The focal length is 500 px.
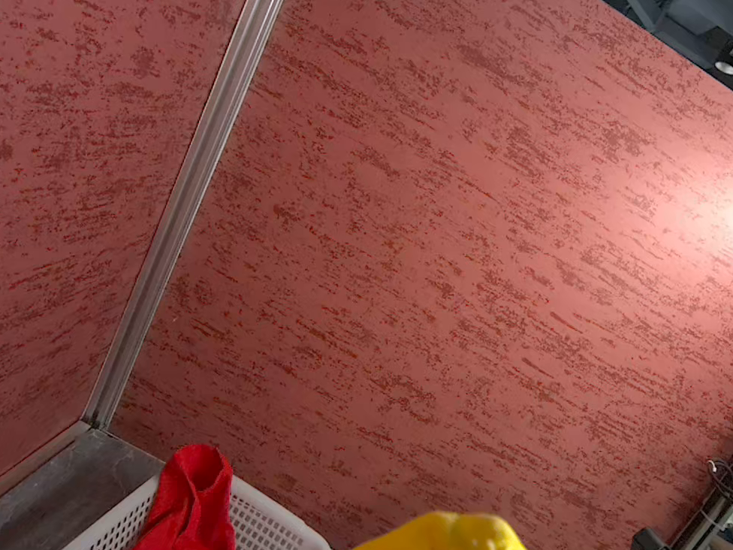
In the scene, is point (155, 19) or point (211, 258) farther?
point (211, 258)

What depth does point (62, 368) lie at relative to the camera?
30.92 inches

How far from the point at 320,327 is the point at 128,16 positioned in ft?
1.581

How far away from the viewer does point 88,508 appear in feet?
2.536

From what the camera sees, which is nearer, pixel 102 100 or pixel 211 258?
pixel 102 100

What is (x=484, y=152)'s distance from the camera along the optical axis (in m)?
0.767

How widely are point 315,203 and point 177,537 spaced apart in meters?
0.481

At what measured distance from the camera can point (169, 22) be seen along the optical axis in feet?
1.992

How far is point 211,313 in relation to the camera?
0.897 meters

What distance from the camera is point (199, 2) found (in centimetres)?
64.0

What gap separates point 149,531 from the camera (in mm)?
695

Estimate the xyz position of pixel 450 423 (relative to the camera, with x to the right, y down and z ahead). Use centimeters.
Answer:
(15.1, 24.4, 86.7)

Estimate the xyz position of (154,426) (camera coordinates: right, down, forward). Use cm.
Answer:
(-36.7, 25.4, 95.8)

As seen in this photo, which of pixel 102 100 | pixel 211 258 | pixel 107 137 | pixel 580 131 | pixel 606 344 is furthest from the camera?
pixel 211 258

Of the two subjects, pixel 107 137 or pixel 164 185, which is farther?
pixel 164 185

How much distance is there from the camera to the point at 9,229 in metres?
0.545

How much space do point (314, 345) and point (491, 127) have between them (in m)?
0.440

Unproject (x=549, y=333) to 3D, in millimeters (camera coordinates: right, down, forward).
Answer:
(308, 91, 805)

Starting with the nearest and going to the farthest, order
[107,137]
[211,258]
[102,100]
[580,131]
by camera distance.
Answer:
[102,100] → [107,137] → [580,131] → [211,258]

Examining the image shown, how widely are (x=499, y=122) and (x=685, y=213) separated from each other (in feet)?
1.059

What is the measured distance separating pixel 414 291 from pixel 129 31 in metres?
0.486

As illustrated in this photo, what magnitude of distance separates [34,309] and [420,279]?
1.642 ft

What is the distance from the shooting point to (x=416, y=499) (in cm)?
90.8
